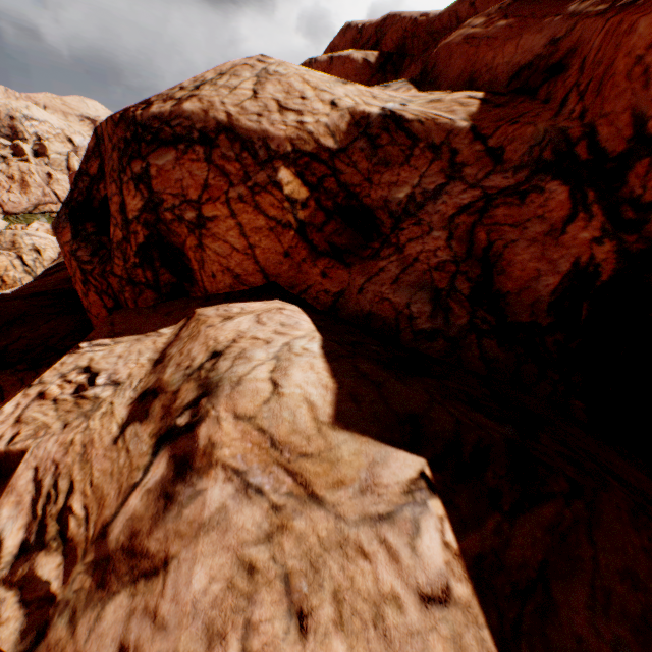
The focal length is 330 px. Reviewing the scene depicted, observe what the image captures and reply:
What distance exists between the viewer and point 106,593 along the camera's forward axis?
3.82 metres

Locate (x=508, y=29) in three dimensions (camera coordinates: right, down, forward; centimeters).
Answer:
(603, -979, 1074)

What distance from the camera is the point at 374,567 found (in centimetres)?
364

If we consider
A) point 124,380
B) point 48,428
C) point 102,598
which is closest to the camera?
point 102,598

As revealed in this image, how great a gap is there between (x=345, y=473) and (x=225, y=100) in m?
9.63

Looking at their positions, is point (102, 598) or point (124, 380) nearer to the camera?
point (102, 598)

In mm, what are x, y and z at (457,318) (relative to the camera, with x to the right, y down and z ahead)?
(3053, -177, 7543)

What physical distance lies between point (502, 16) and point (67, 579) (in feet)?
61.0

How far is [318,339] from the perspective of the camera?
20.3 ft

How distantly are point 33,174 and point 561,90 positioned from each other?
59266 millimetres

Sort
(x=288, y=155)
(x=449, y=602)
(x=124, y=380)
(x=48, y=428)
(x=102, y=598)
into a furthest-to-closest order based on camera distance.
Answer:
(x=288, y=155) > (x=124, y=380) > (x=48, y=428) > (x=102, y=598) > (x=449, y=602)

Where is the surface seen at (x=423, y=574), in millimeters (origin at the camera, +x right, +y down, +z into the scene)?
(1073, 2736, 3596)

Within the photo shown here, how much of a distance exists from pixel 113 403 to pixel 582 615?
758cm

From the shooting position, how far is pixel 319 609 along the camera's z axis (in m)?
3.42

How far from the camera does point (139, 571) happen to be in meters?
3.86

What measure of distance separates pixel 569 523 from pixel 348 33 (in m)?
26.7

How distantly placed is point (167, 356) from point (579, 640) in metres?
7.56

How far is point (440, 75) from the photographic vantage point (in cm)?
1284

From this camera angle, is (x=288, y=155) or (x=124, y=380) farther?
(x=288, y=155)

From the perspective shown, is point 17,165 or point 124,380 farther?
point 17,165

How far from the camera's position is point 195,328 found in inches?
291

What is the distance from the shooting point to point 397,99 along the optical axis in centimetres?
940

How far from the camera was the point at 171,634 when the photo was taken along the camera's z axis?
3.35m
